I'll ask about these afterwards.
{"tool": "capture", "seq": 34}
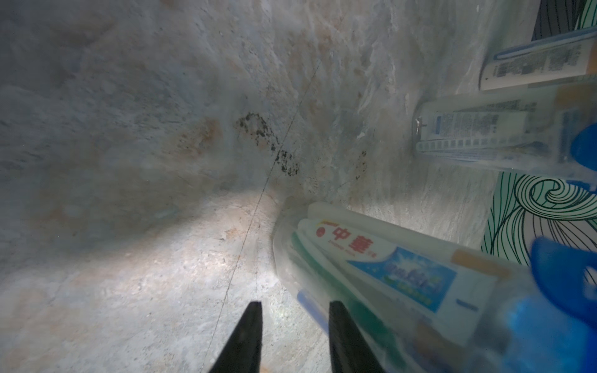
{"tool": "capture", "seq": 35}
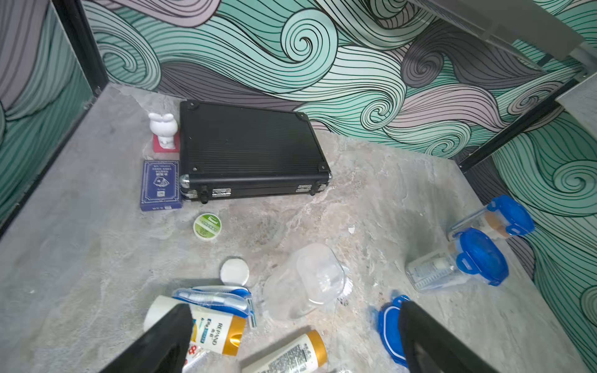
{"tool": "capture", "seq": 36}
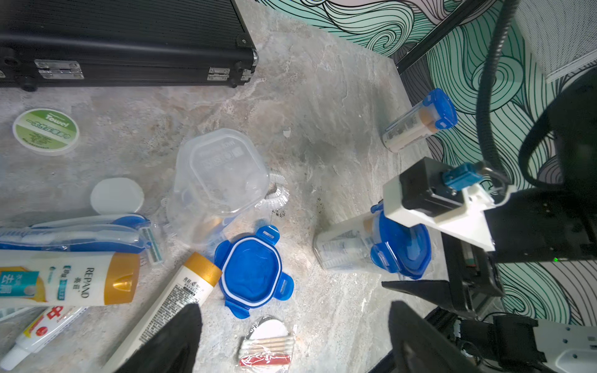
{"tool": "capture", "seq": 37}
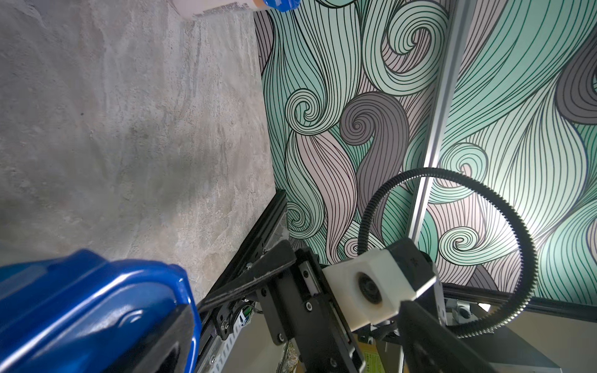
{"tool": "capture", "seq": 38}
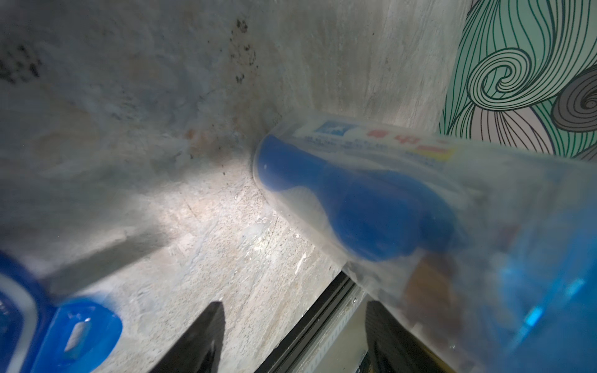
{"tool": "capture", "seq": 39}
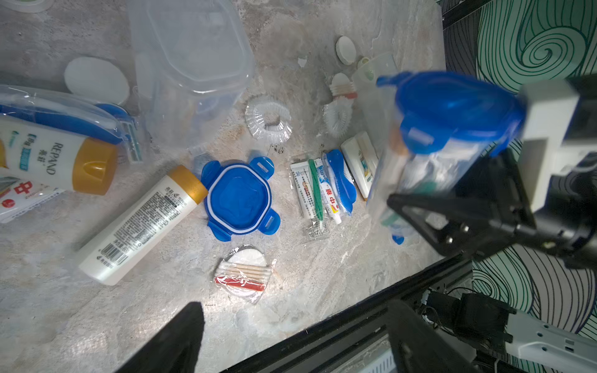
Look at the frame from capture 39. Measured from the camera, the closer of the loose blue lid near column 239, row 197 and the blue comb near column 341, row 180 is the loose blue lid.
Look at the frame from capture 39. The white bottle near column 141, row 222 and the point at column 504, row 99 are 32.1 cm apart.
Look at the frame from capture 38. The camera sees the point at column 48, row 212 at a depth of 7.8 cm.
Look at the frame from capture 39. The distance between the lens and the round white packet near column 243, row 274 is 26.9 cm.
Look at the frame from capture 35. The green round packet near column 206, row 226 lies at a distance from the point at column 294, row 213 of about 17.3 cm.
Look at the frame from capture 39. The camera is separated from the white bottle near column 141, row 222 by 20.1 cm.
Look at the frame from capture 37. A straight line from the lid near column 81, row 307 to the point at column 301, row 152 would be 58.0 cm long.
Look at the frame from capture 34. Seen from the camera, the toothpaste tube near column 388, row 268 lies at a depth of 10.1 cm.
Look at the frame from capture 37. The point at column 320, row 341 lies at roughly 16.9 cm from the camera.
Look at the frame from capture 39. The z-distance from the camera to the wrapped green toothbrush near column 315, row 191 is 33.4 cm.
